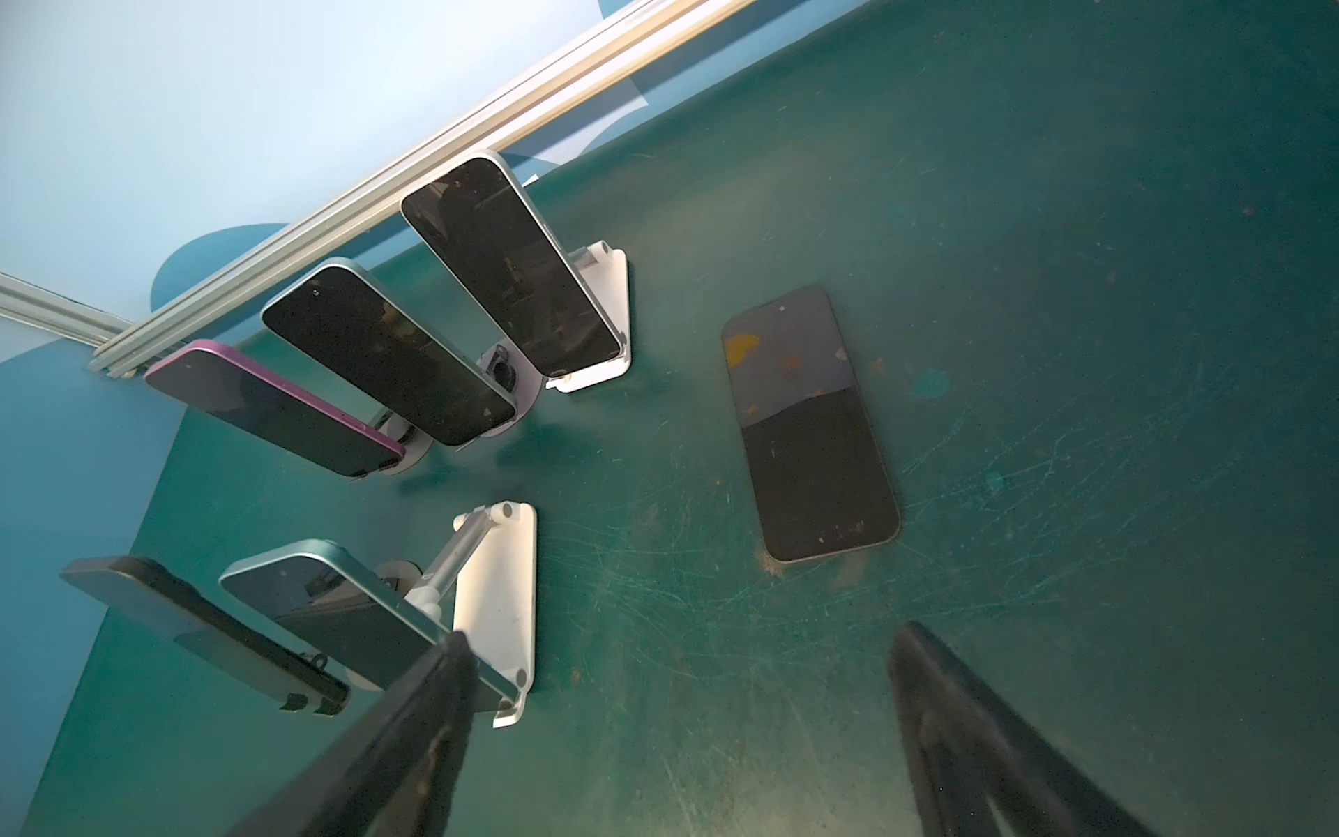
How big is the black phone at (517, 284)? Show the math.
Physical size: about 14.0 cm
Opposite edges: (444, 174), (574, 370)
Apparent size = sqrt((574 - 444)^2 + (370 - 174)^2) = 235 px
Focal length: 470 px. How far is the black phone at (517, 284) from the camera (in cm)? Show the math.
Depth = focal length * physical size / apparent size = 470 * 14.0 / 235 = 28.0 cm
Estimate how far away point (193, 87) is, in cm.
41.5
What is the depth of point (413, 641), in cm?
22.9
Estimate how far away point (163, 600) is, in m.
0.234
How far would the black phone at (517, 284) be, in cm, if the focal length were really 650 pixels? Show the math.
Depth = focal length * physical size / apparent size = 650 * 14.0 / 235 = 38.7 cm
